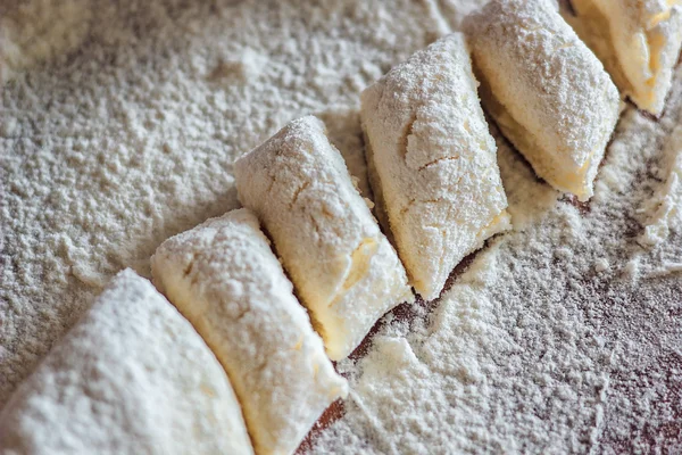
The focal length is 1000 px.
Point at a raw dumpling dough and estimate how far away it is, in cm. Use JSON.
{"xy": [432, 162], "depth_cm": 14.4}
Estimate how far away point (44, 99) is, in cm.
16.4
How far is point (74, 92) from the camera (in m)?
0.165
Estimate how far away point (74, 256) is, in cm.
15.1
